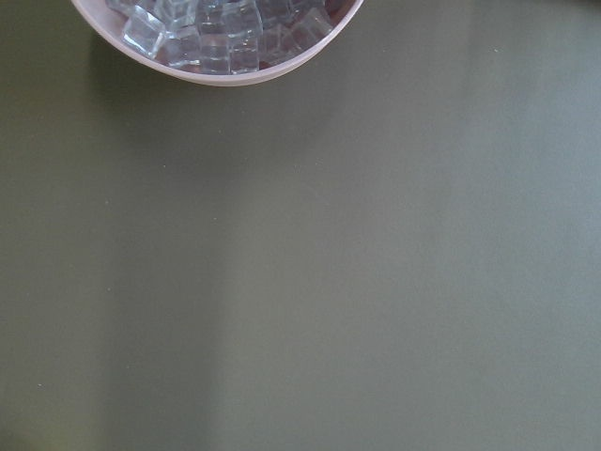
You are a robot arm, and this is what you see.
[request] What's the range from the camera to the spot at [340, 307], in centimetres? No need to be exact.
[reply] That's 35 centimetres.
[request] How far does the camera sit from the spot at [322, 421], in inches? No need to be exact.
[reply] Somewhere near 14 inches.
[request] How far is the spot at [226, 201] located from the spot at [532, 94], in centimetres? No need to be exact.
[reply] The distance is about 26 centimetres.
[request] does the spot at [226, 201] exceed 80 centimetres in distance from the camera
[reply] no
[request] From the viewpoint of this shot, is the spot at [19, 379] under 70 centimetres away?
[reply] yes
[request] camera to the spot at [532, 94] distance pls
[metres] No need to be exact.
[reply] The depth is 0.35 metres.
